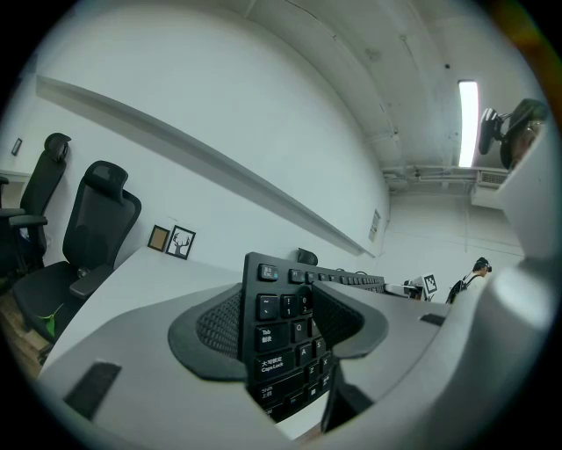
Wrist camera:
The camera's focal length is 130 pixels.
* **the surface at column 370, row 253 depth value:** 1.96 m
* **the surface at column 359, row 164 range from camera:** 1.27 m
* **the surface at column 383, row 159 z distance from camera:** 1.71 m
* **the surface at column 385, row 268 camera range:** 2.06 m
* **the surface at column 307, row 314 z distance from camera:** 0.09 m
